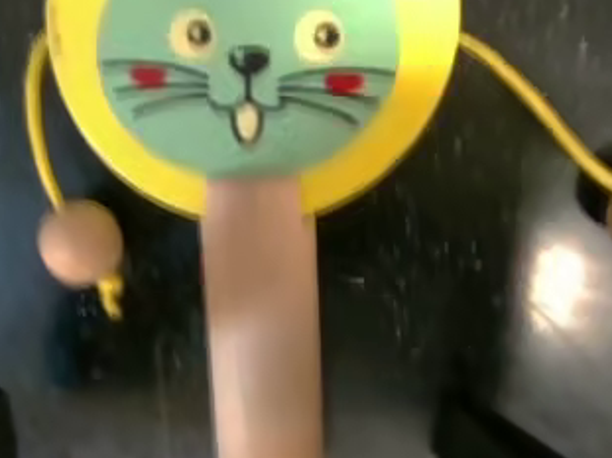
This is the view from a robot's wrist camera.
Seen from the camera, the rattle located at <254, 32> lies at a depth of 0.07 m.
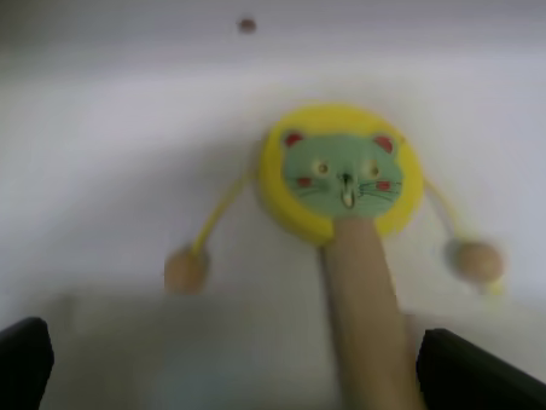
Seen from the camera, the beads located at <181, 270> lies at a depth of 0.12 m.
